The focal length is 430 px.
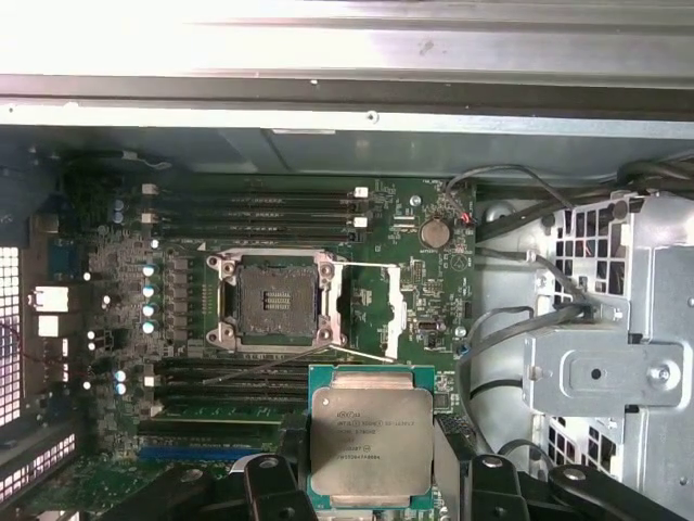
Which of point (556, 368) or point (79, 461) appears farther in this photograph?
point (79, 461)

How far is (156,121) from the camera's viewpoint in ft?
0.536

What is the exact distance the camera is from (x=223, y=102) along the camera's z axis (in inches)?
6.43

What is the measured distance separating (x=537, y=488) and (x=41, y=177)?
0.982ft

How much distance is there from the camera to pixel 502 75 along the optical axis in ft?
1.122

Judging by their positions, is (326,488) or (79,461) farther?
(79,461)

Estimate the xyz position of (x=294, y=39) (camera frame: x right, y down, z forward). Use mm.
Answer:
(-42, -179, 338)

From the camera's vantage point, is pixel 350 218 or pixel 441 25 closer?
pixel 350 218

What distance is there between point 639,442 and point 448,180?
200 millimetres

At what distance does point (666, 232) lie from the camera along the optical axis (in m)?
0.235

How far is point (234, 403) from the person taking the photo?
31.5 centimetres

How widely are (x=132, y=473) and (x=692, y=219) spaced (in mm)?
379

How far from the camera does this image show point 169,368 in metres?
0.313

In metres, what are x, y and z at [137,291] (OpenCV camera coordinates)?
(-0.156, 0.019, 0.317)

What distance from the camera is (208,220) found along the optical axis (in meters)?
0.315

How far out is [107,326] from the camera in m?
0.317

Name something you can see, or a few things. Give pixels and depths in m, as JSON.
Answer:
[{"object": "cpu", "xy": [371, 440], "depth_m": 0.146}]

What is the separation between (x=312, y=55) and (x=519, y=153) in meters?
0.189
